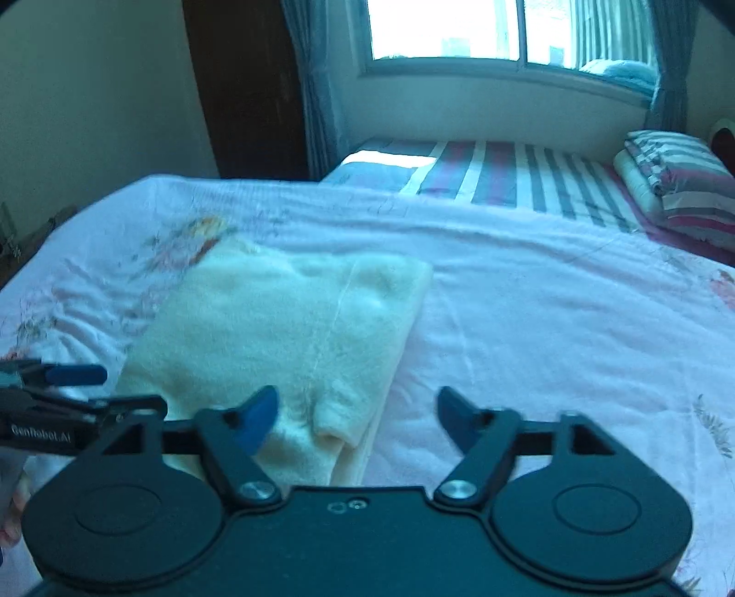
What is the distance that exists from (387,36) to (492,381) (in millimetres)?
2034

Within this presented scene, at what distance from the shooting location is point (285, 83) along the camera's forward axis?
1.716 meters

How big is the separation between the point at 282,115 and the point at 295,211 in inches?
72.93

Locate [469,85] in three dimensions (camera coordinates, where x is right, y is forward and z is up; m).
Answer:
(0.562, 1.435, 1.183)

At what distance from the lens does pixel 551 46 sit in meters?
1.190

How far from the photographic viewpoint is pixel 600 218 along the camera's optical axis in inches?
36.73

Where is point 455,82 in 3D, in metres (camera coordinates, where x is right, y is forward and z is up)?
(0.493, 1.452, 1.204)

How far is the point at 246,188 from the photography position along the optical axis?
0.540m

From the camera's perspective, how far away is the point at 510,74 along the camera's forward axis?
4.306ft

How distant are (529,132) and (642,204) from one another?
0.781 m

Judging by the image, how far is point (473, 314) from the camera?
26.4 centimetres

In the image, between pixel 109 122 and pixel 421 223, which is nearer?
pixel 421 223

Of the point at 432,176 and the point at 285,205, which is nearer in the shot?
the point at 285,205

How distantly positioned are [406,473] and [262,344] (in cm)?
12.2

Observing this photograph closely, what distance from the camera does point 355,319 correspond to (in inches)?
9.27

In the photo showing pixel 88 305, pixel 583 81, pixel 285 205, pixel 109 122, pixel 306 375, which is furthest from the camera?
pixel 109 122

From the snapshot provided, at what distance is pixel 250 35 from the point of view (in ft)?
5.008

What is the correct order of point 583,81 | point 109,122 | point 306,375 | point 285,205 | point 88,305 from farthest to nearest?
point 109,122 > point 583,81 > point 285,205 > point 88,305 > point 306,375

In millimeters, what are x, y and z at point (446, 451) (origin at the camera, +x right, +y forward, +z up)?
(50, 188, -81)

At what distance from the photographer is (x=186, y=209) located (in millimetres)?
509

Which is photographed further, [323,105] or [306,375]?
[323,105]

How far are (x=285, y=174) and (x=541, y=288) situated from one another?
216.0 cm

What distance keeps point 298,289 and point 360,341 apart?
70 millimetres
